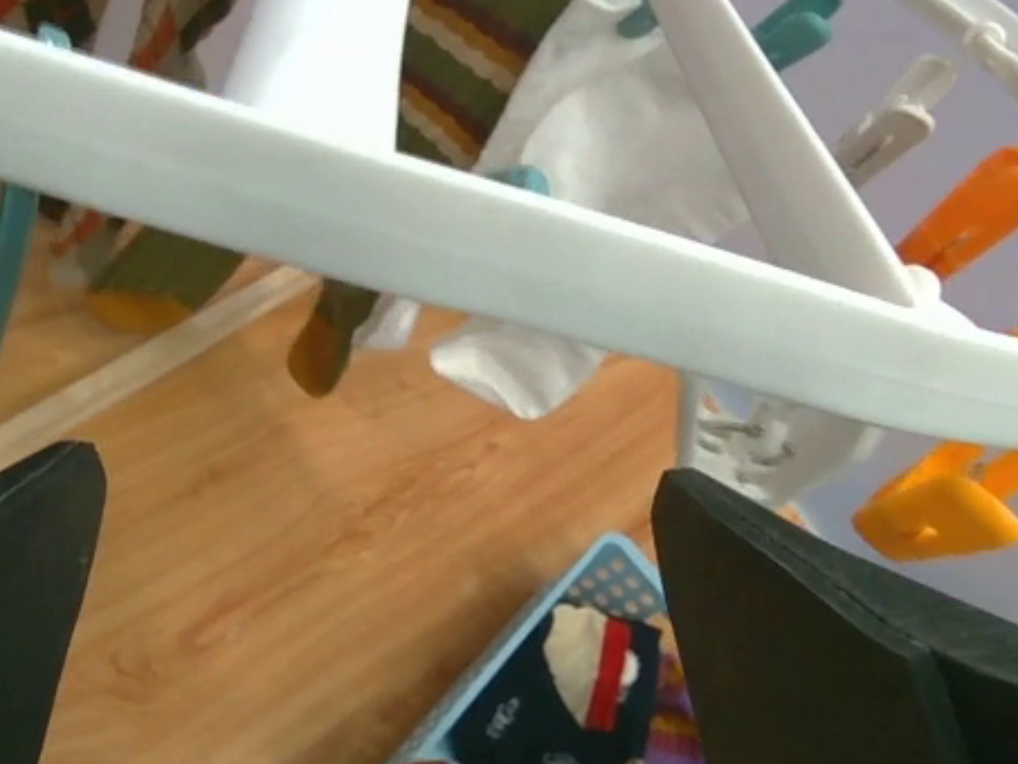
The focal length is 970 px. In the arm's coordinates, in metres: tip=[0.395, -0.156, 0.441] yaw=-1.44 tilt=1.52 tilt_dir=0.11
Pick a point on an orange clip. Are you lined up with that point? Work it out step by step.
Orange clip: at (971, 230)
Spot straight below the gripper: (371, 474)
Offset right in the picture ~ 0.189 m
Offset up in the picture ~ 0.126 m
Picture right, in the arm's axes = (cos(yaw), sin(yaw)) = (cos(-1.44), sin(-1.44)) = (0.130, -0.991)
Picture up, in the arm's axes = (-sin(yaw), cos(yaw)) = (0.991, 0.130)
Move = offset right * picture right + offset up * picture up = 0.189 * (0.130, -0.991) + 0.126 * (0.991, 0.130) = (0.149, -0.171) m
Goal = tip + move = (0.395, -0.156) + (0.149, -0.171) = (0.544, -0.327) m
Distance to move = sqrt(0.149**2 + (-0.171)**2) = 0.227 m
Lined up (within 0.02 m)? 0.227 >= 0.02, so no
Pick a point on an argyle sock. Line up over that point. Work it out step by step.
Argyle sock: at (171, 270)
Spot straight below the gripper: (371, 474)
Offset right in the picture ~ 0.009 m, after correcting for the viewing angle (in raw pixels, the point is left of the landing spot)
Offset up in the picture ~ 0.298 m
Picture right, in the arm's axes = (cos(yaw), sin(yaw)) = (cos(-1.44), sin(-1.44)) = (0.130, -0.991)
Picture up, in the arm's axes = (-sin(yaw), cos(yaw)) = (0.991, 0.130)
Move = offset right * picture right + offset up * picture up = 0.009 * (0.130, -0.991) + 0.298 * (0.991, 0.130) = (0.296, 0.030) m
Goal = tip + move = (0.395, -0.156) + (0.296, 0.030) = (0.691, -0.126) m
Distance to move = sqrt(0.296**2 + 0.030**2) = 0.298 m
Lined up to begin with (within 0.02 m)? 0.298 >= 0.02, so no
